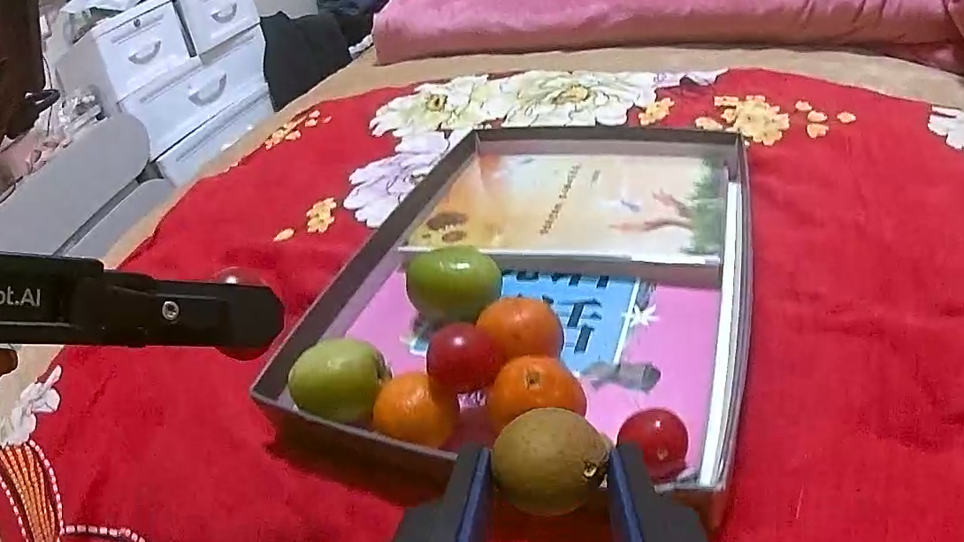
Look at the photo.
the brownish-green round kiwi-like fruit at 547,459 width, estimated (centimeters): 2.4
